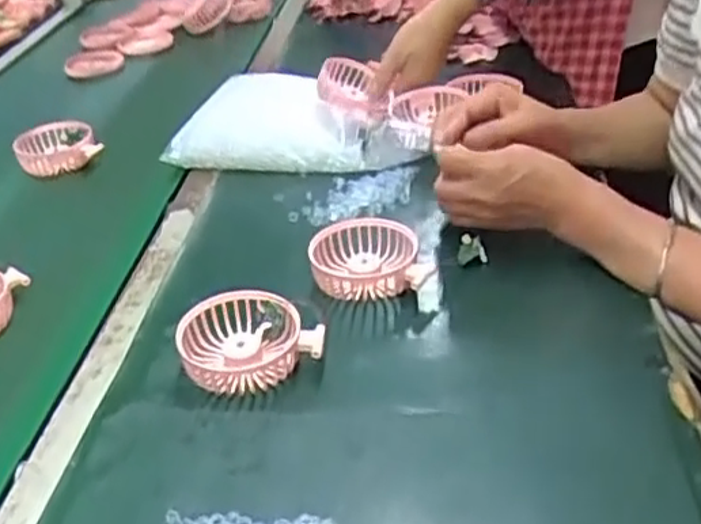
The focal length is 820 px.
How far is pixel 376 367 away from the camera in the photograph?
0.60m

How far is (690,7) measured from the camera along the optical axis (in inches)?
31.31

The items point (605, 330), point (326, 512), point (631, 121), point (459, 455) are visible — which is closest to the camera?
point (326, 512)

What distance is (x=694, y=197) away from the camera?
2.346 ft

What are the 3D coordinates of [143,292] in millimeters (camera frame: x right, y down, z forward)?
(-177, 26, 697)

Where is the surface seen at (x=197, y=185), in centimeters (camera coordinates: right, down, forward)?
(-16.3, -8.2, 86.5)

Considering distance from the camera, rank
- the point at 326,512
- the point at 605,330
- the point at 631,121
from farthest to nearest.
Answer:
the point at 631,121 → the point at 605,330 → the point at 326,512

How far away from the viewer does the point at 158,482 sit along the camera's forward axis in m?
0.52

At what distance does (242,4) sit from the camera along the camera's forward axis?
133.3cm

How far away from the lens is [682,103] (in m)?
0.74

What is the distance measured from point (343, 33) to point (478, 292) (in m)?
0.76

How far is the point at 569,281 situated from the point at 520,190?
3.33 inches

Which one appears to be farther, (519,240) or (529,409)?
(519,240)

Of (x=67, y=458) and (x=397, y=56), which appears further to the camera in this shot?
(x=397, y=56)

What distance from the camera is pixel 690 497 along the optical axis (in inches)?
19.30

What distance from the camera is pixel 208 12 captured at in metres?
1.29

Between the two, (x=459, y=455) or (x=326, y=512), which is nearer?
(x=326, y=512)

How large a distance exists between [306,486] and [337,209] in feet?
1.11

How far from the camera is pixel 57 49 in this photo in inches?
53.84

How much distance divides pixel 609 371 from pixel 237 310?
274mm

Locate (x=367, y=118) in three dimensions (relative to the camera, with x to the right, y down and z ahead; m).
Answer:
(0.018, -0.155, 0.885)

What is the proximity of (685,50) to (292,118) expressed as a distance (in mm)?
386

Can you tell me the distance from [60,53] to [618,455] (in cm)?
116.2
